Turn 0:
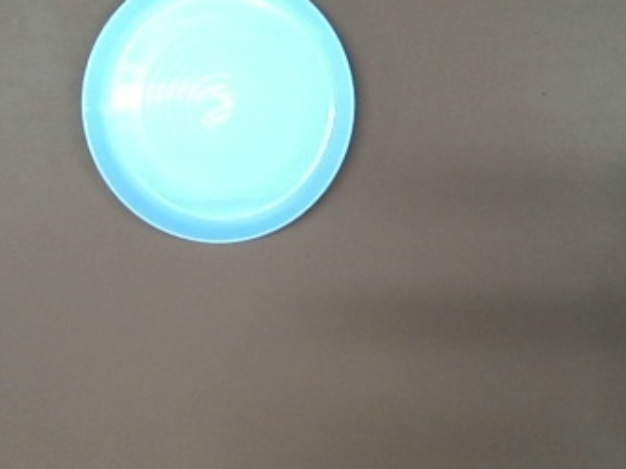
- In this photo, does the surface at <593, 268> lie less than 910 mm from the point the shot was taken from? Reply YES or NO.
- YES
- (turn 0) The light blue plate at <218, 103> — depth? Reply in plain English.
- 501 mm from the camera.
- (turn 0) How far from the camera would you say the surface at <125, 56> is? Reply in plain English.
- The depth is 492 mm.
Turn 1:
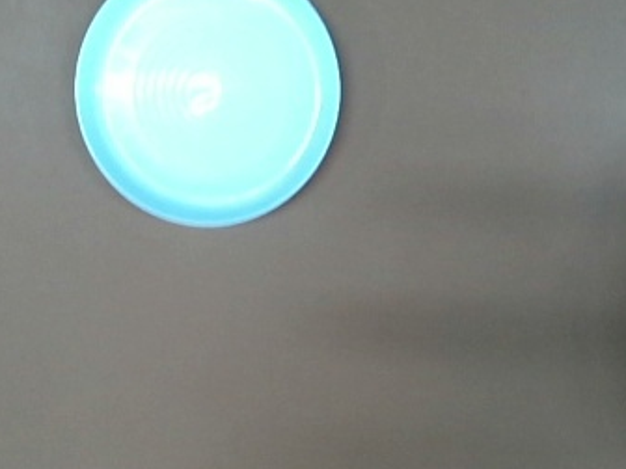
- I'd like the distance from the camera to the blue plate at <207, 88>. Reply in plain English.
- Roughly 513 mm from the viewpoint.
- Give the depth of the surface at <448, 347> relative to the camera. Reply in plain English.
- The surface at <448, 347> sits about 549 mm away.
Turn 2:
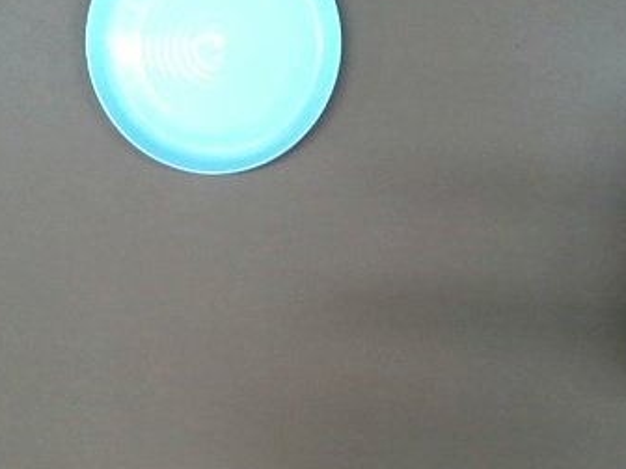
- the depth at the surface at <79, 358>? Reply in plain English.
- Looks like 579 mm.
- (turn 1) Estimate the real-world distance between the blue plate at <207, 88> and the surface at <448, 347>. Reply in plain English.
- About 261 mm, straight-line.
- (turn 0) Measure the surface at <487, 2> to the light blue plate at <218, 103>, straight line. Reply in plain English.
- 194 mm or so.
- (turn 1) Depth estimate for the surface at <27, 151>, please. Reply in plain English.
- Approximately 521 mm.
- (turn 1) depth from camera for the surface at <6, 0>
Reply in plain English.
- 505 mm or so.
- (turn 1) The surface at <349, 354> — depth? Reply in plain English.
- About 548 mm.
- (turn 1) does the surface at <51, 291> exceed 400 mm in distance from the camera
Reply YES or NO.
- YES
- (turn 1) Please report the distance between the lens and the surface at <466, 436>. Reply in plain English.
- Approximately 559 mm.
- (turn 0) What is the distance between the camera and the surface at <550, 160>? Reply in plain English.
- Depth: 514 mm.
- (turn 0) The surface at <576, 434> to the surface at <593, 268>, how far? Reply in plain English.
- Around 125 mm, point to point.
